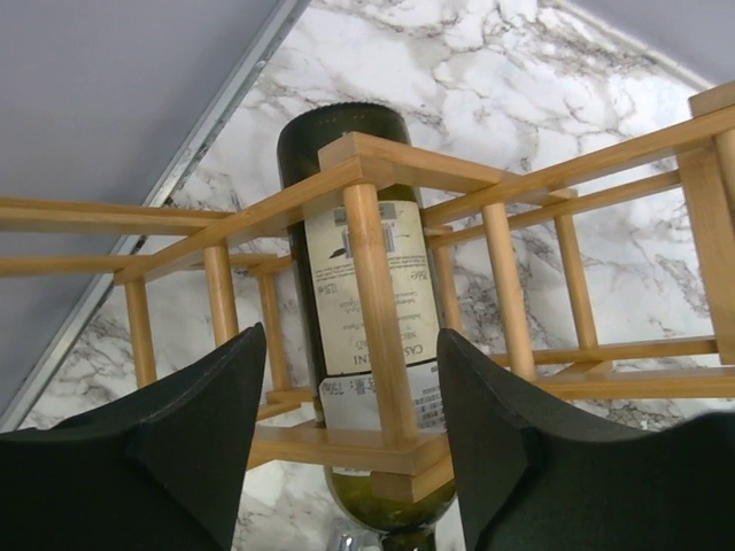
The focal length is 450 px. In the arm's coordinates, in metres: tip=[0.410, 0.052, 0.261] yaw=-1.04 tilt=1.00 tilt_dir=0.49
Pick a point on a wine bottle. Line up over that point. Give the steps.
Wine bottle: pixel (342, 385)
Spot straight below the gripper: (347, 338)
Gap right in the picture ≈ -0.001 m
Gap up in the picture ≈ -0.021 m
Picture right, in the arm's axes = (cos(yaw), sin(yaw)) = (cos(-1.04), sin(-1.04)) = (0.506, -0.862)
Picture up, in the arm's axes = (-sin(yaw), cos(yaw)) = (0.862, 0.506)
Move = gap right * picture right + gap up * picture up = -0.001 * (0.506, -0.862) + (-0.021) * (0.862, 0.506) = (-0.019, -0.010) m
Goal = tip + move = (0.410, 0.052) + (-0.019, -0.010) = (0.391, 0.042) m
Distance to move = sqrt((-0.019)^2 + (-0.010)^2) = 0.021 m
Lined up before moving (within 0.02 m)? 0.021 >= 0.02, so no
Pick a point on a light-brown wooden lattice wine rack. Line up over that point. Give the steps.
Light-brown wooden lattice wine rack: pixel (409, 464)
Spot straight below the gripper: (347, 338)
Gap right in the picture ≈ 0.020 m
Gap up in the picture ≈ -0.042 m
Picture right, in the arm's axes = (cos(yaw), sin(yaw)) = (cos(-1.04), sin(-1.04)) = (0.506, -0.862)
Picture up, in the arm's axes = (-sin(yaw), cos(yaw)) = (0.862, 0.506)
Move = gap right * picture right + gap up * picture up = 0.020 * (0.506, -0.862) + (-0.042) * (0.862, 0.506) = (-0.026, -0.038) m
Goal = tip + move = (0.410, 0.052) + (-0.026, -0.038) = (0.384, 0.014) m
Distance to move = sqrt((-0.026)^2 + (-0.038)^2) = 0.046 m
Lined up before moving (within 0.02 m)? 0.046 >= 0.02, so no
